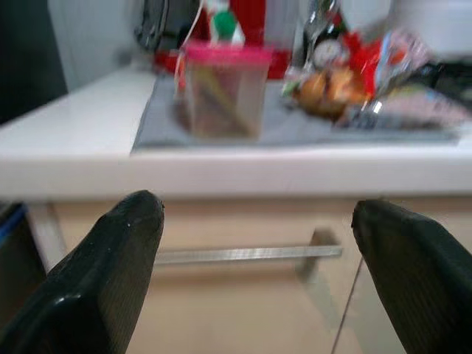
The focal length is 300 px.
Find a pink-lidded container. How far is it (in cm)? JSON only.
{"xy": [225, 74], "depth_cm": 21.6}
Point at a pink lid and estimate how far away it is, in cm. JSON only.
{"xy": [200, 51], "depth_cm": 20.6}
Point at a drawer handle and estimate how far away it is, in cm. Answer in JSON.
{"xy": [273, 254], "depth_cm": 28.3}
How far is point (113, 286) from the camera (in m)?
0.062
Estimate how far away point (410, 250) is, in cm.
7.1
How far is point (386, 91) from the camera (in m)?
0.303
